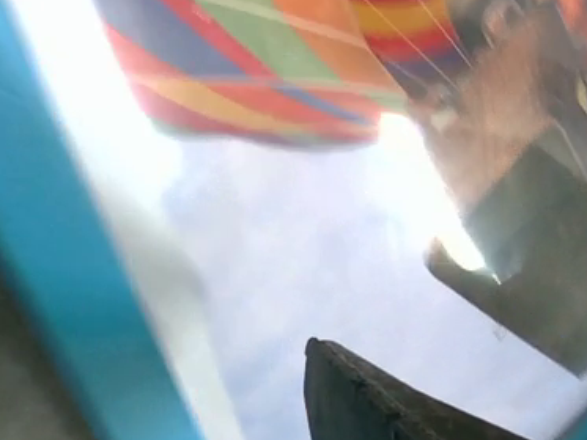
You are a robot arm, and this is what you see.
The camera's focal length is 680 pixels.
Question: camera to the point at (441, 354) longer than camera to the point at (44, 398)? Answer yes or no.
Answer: yes

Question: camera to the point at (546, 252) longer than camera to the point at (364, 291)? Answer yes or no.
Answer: yes

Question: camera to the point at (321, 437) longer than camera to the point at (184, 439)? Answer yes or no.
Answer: no

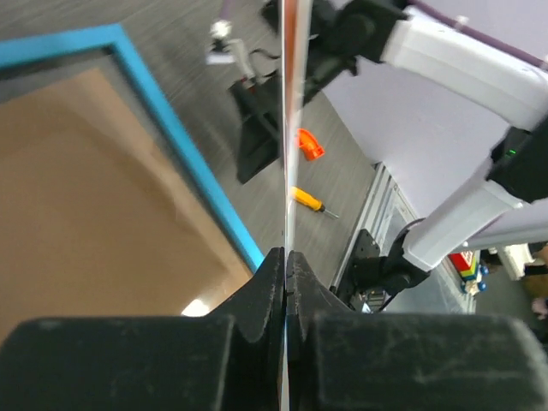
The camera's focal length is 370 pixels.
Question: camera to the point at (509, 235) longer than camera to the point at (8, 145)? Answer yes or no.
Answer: yes

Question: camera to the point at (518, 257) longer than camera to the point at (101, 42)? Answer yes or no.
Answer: yes

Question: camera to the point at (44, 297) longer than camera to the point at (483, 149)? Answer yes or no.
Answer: no

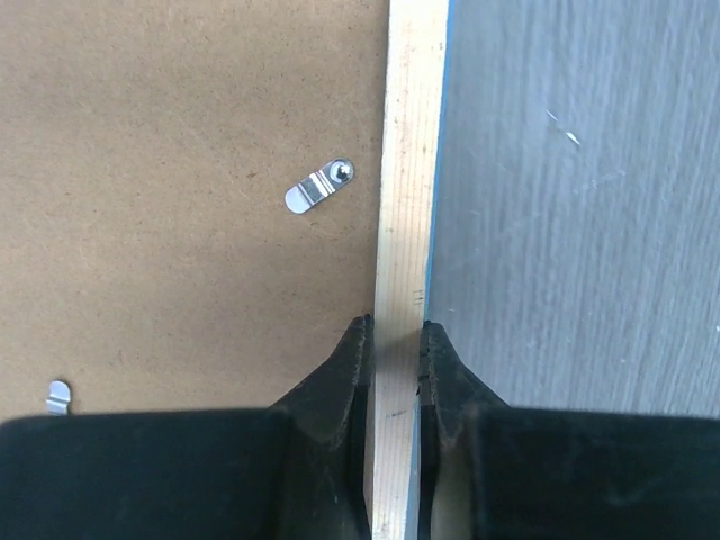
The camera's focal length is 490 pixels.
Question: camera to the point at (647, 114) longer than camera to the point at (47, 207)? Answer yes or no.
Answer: no

